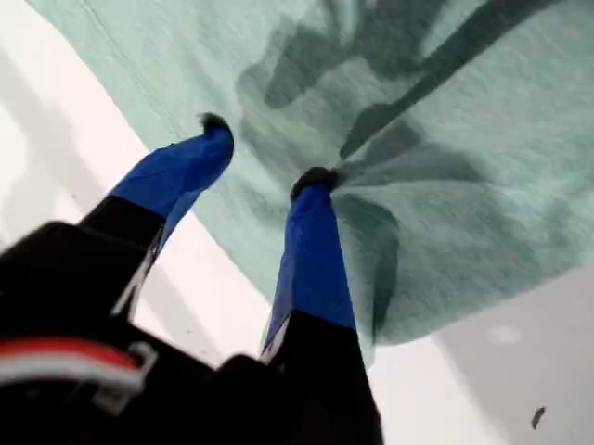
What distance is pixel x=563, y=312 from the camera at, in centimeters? 17.8 centimeters
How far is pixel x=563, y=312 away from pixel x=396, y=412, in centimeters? 11.2 centimeters
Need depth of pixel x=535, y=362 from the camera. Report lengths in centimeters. 19.3 centimeters
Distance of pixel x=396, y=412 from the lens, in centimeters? 25.1 centimeters
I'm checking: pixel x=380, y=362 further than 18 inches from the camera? No
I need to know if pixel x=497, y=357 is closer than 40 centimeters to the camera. Yes
